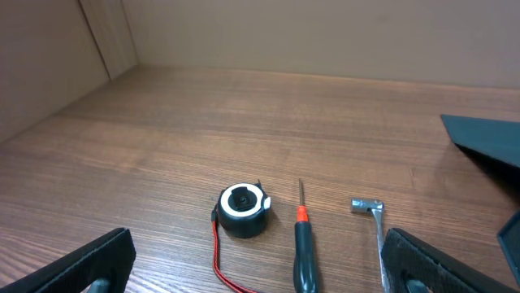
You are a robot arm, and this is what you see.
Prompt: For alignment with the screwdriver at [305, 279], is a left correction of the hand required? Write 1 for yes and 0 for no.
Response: 0

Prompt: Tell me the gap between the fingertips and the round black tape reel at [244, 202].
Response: Approx. 7.1 in

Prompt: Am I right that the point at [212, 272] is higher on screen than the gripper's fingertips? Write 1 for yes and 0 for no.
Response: 0

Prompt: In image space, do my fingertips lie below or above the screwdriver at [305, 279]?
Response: Above

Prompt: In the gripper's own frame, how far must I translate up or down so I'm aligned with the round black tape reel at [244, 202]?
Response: 3.9 in down

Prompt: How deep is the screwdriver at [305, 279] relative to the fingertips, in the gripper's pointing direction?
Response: Approx. 3.0 in

